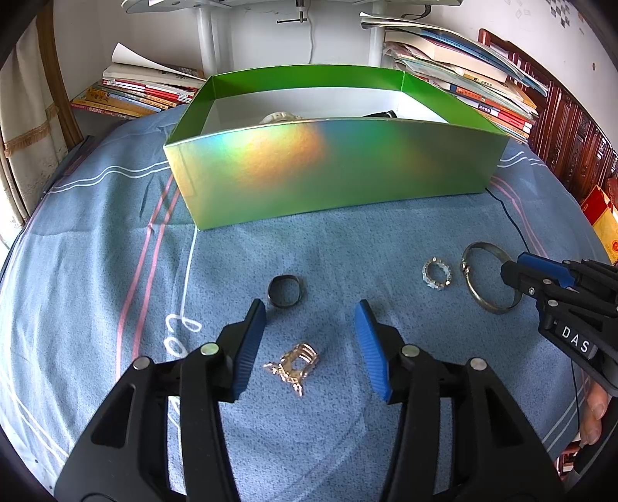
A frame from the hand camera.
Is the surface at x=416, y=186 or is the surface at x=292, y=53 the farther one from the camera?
I'd go with the surface at x=292, y=53.
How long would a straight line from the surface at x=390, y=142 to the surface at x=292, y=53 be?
approx 46.8 cm
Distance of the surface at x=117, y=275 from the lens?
Its depth is about 13.6 cm.
